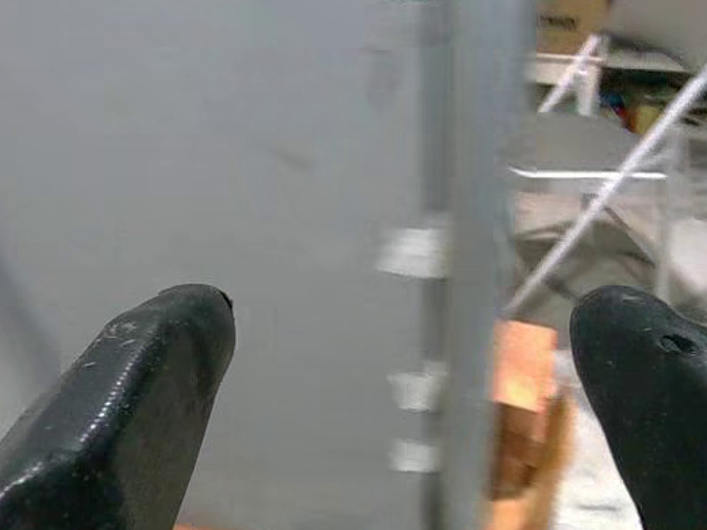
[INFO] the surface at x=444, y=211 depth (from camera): 32.9cm
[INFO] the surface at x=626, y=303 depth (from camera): 9.0cm
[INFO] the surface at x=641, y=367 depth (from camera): 7.9cm
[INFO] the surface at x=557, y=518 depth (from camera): 88.8cm
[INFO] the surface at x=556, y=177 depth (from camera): 101.9cm
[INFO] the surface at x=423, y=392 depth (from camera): 42.1cm
